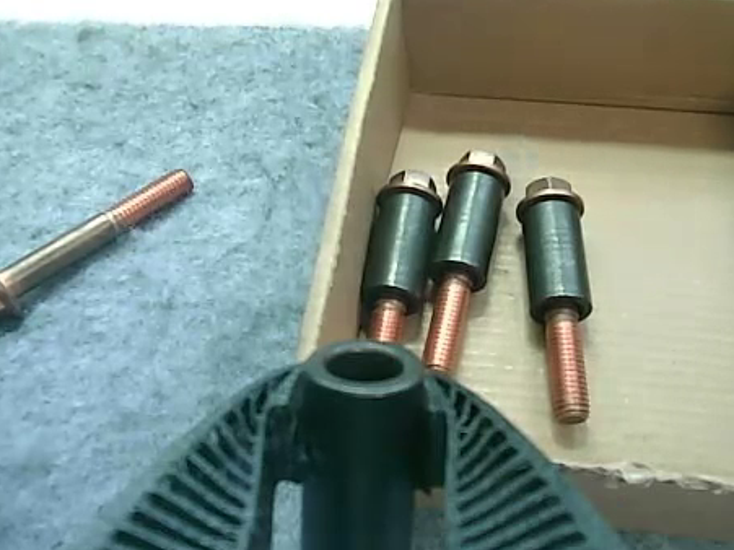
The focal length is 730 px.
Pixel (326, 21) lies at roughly 30 cm from the camera.
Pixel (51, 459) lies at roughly 20 cm from the camera.
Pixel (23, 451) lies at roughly 21 cm from the camera.
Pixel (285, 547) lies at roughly 19 cm from the camera.
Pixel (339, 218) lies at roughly 18 cm from the camera.
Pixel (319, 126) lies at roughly 27 cm from the camera.
